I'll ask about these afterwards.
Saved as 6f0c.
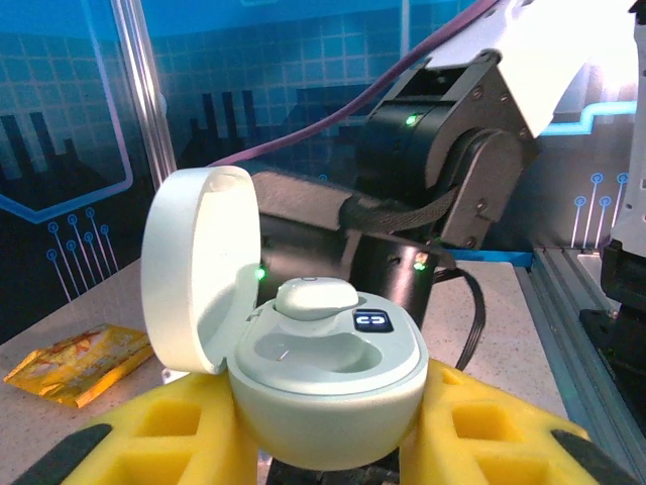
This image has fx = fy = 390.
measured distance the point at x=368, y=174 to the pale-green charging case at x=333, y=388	17.4 centimeters
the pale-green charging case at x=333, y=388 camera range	6.1 centimeters
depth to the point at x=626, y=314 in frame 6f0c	39.3 centimeters
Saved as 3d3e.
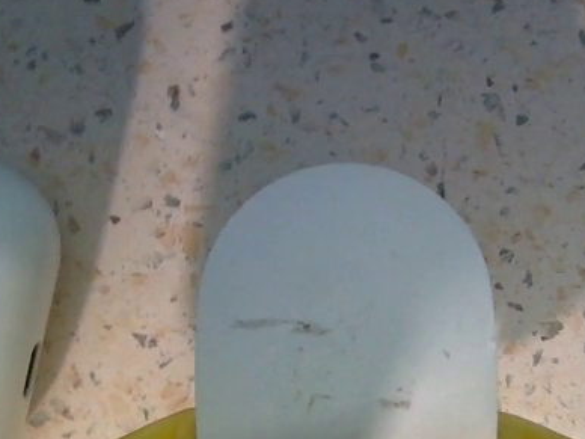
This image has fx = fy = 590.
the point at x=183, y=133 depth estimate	10.2 centimeters
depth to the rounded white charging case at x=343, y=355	6.9 centimeters
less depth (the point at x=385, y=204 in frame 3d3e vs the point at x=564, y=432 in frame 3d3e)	the point at x=385, y=204 in frame 3d3e
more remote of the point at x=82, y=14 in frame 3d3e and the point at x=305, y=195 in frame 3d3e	the point at x=82, y=14 in frame 3d3e
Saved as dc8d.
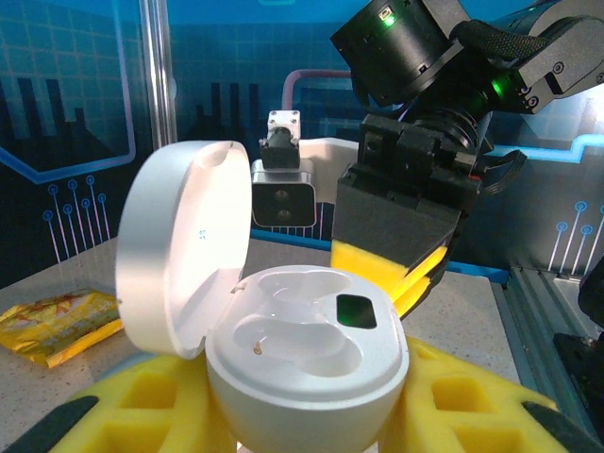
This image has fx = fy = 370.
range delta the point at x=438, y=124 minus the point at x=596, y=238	-39.0 centimeters
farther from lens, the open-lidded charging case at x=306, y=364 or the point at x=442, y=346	the point at x=442, y=346
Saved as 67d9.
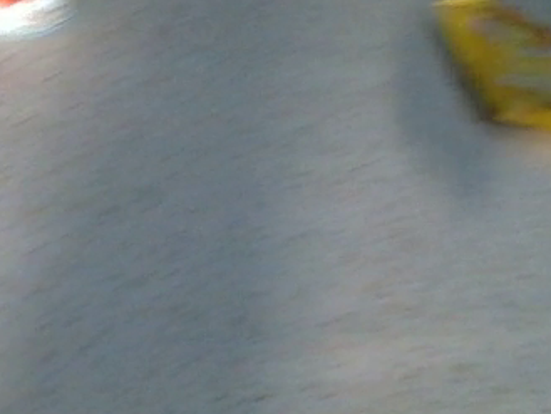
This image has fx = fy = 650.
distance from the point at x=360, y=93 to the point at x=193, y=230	17.4 centimeters
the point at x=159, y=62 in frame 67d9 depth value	39.7 centimeters
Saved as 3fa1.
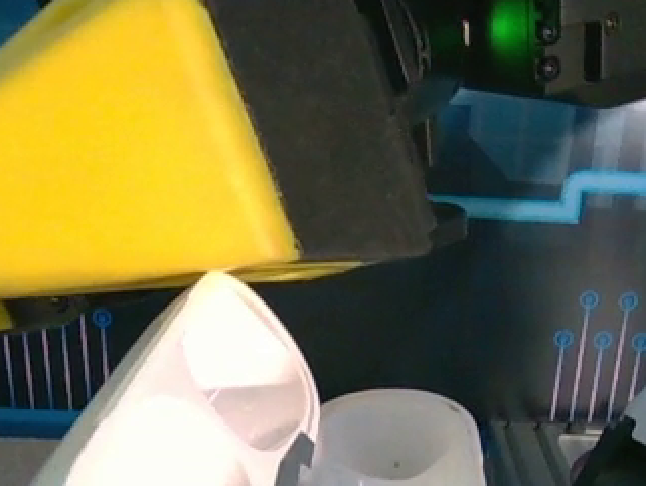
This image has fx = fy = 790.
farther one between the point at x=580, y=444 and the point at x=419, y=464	the point at x=580, y=444
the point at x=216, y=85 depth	8.3 centimeters
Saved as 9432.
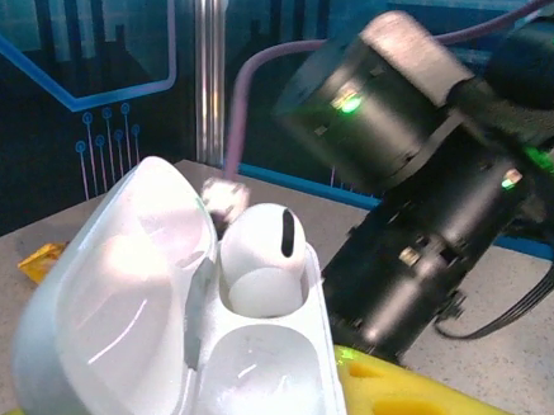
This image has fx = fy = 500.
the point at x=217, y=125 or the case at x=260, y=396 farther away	the point at x=217, y=125
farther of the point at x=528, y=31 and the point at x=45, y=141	the point at x=45, y=141
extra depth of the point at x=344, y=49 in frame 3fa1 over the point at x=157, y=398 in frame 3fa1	3.5 centimeters
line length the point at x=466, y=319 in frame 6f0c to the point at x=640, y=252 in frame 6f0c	21.5 centimeters
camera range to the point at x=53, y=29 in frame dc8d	56.7 centimeters
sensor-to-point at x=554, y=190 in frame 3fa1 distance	67.4 centimeters
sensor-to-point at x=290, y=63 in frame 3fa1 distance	9.2 centimeters
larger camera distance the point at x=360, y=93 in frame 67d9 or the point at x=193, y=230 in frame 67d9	the point at x=360, y=93 in frame 67d9
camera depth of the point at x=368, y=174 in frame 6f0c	22.2 centimeters
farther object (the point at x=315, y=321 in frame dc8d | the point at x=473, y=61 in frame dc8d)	the point at x=473, y=61 in frame dc8d
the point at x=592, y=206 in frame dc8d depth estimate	59.8 centimeters
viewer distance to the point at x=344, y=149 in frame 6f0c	72.6 centimeters
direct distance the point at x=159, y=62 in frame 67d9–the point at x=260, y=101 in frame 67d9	6.4 centimeters
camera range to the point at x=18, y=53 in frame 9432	59.4 centimeters
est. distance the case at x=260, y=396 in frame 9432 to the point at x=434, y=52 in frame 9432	17.7 centimeters
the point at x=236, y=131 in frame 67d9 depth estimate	37.9 centimeters
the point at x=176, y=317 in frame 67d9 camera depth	28.7 centimeters
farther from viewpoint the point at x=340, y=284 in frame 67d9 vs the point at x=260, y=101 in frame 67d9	the point at x=260, y=101 in frame 67d9
